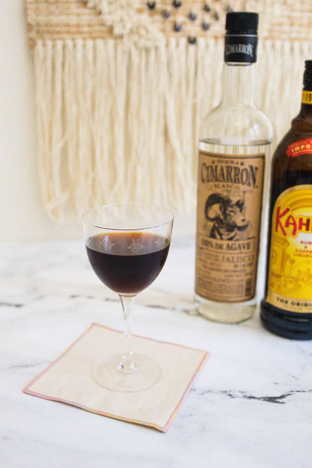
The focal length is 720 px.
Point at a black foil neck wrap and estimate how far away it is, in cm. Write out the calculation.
Location: (241, 37)
Opposite edges: (239, 63), (242, 11)
Span in pixels = √((242 - 239)² + (63 - 11)²) = 52 px
Physical span ≈ 4.7 cm
Distance = focal length · physical span / span in pixels = 720 · 4.7 / 52 = 65.1 cm
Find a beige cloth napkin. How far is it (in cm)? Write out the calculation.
Location: (111, 403)
Opposite edges: (28, 383), (193, 381)
Span in pixels = √((193 - 28)² + (383 - 381)²) = 165 px
Physical span ≈ 14.2 cm
Distance = focal length · physical span / span in pixels = 720 · 14.2 / 165 = 62.0 cm
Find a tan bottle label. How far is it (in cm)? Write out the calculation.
Location: (228, 225)
Opposite edges: (224, 301), (231, 155)
Span in pixels = √((231 - 224)² + (301 - 155)²) = 146 px
Physical span ≈ 14.4 cm
Distance = focal length · physical span / span in pixels = 720 · 14.4 / 146 = 71.0 cm
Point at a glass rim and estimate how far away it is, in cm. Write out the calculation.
Location: (127, 205)
Opposite edges: (81, 216), (174, 215)
Span in pixels = √((174 - 81)² + (216 - 215)²) = 93 px
Physical span ≈ 8.4 cm
Distance = focal length · physical span / span in pixels = 720 · 8.4 / 93 = 65.0 cm
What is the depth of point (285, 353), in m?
0.676
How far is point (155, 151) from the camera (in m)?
0.892
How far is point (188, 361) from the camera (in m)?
0.657
